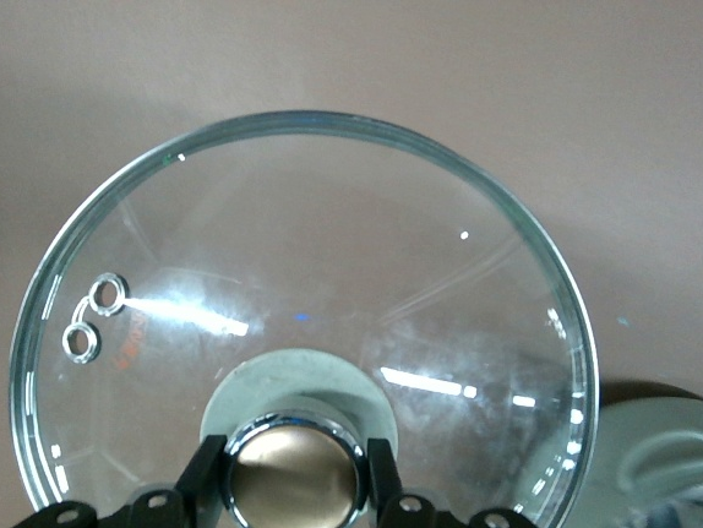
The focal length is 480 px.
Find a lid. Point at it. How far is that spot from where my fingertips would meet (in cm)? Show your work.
Where the fingertips would meet: at (296, 478), depth ≈ 16.4 cm
Lid: at (190, 325), depth ≈ 20.3 cm
Forward = object depth − fingertip depth = 20.3 − 16.4 = 3.9 cm
Right of the fingertips ≈ -4.8 cm
Down from the fingertips ≈ -5.1 cm
Total distance = √(forward² + right² + down²) = √(3.9² + (-4.8)² + (-5.1)²) = 8.0 cm
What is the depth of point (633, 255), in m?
0.408
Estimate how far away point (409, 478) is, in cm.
21.8
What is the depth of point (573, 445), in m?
0.200
